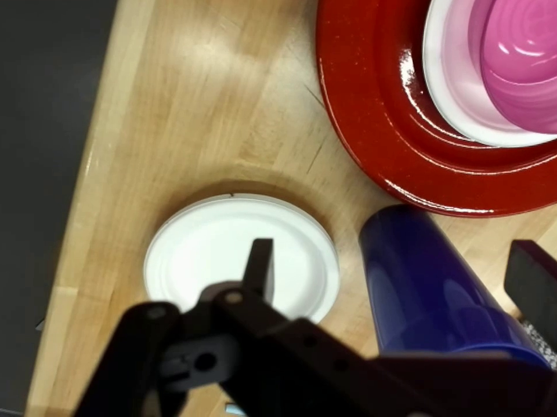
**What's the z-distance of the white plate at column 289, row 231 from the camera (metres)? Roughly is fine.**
0.32 m

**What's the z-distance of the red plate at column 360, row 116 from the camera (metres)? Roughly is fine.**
0.27 m

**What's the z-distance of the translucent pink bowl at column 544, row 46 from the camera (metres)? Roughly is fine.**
0.26 m

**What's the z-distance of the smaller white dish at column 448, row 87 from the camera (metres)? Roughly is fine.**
0.26 m

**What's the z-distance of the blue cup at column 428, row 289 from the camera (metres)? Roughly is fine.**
0.24 m

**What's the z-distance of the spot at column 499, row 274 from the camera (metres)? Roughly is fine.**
0.37 m

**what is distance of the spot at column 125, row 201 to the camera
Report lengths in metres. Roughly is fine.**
0.32 m

